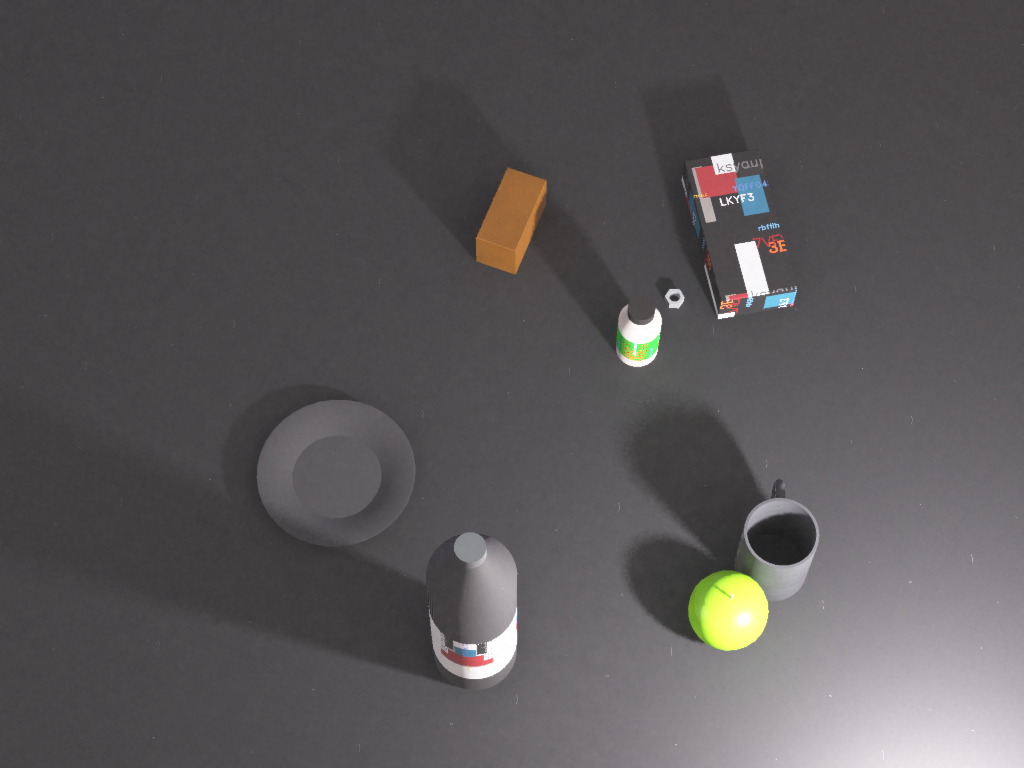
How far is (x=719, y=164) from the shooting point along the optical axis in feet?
8.13

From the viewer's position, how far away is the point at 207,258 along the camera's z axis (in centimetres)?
247.6

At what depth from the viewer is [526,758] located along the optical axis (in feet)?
7.32

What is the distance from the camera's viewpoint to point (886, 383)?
7.910 ft

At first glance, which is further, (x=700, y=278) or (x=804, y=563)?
(x=700, y=278)

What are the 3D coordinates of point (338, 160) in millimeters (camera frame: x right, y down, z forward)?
(-204, -263, 2531)

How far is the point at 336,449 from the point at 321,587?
0.523ft

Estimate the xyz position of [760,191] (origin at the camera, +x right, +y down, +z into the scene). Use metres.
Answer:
(0.284, -0.220, 2.463)

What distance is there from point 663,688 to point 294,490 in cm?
45.5

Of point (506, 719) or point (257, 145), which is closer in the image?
point (506, 719)

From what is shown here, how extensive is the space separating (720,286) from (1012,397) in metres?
0.35

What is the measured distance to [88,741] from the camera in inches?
88.14

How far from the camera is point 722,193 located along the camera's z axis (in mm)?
2462

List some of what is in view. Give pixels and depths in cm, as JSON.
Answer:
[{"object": "mug", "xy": [778, 545], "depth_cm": 232.6}]

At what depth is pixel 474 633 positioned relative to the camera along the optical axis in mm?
2090

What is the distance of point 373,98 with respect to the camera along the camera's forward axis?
8.421 ft

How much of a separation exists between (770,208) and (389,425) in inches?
19.73
